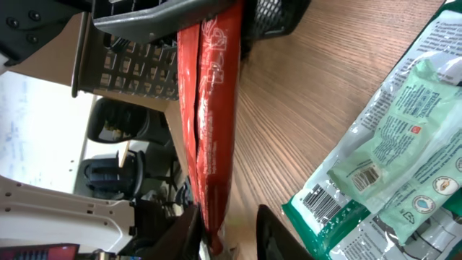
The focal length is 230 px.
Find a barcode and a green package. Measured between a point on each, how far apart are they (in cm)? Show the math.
Barcode: at (321, 204), depth ≈ 25.5 cm
Green package: at (419, 123), depth ≈ 17.4 cm
Difference in the image plane ≈ 9.6 cm
Depth difference = 25.5 - 17.4 = 8.1 cm
Distance = √(difference in the image plane² + depth difference²) = √(9.6² + 8.1²) = 12.6 cm
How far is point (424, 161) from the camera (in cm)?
16.7
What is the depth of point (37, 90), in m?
2.102
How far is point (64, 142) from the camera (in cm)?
242.7
